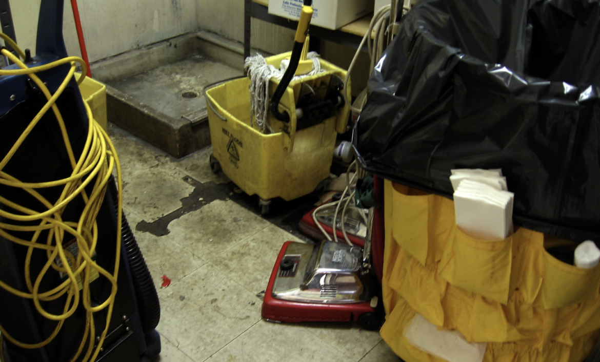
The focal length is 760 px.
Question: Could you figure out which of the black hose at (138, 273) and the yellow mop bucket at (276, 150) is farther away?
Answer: The yellow mop bucket

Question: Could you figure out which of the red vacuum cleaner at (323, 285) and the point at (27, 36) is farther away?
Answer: The point at (27, 36)

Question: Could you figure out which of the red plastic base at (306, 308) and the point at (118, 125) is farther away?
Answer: The point at (118, 125)

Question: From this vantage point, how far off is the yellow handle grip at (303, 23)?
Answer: ~240.0 centimeters

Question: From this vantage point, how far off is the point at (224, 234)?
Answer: ~276.6 centimeters

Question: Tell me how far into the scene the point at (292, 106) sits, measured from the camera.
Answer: ~259.1 centimeters

